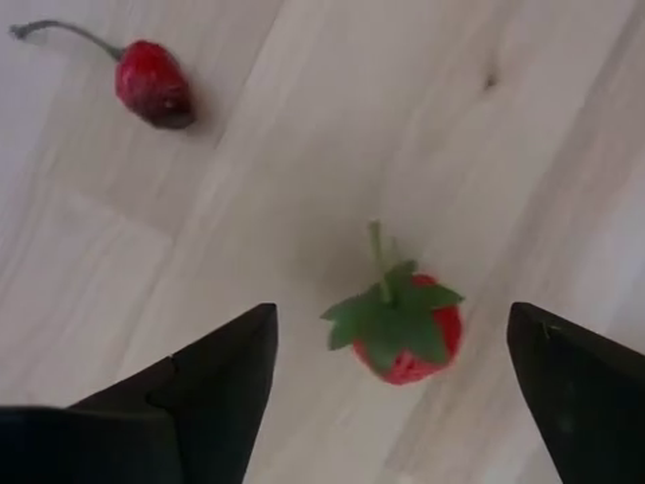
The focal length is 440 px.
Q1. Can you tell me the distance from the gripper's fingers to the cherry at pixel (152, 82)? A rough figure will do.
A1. Roughly 3 in.

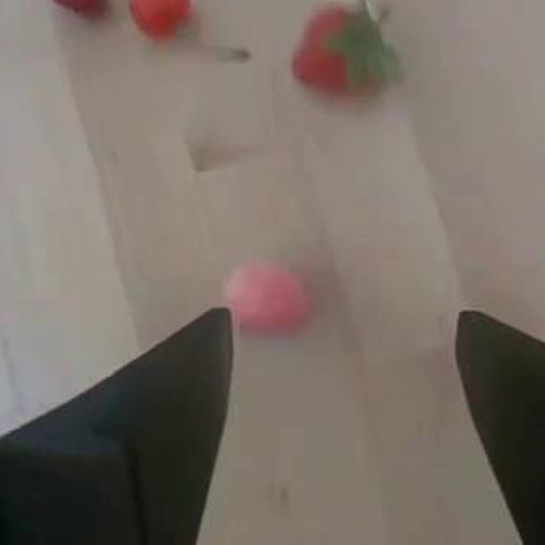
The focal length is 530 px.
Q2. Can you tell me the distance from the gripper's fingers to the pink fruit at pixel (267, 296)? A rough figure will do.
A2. Roughly 3 in.

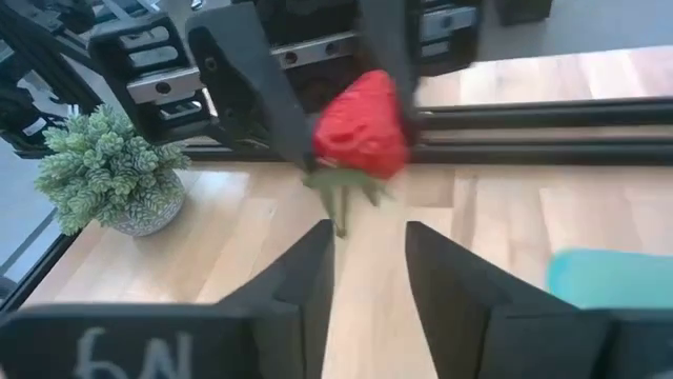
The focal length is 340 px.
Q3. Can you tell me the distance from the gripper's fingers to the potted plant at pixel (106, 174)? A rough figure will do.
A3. Roughly 12 in.

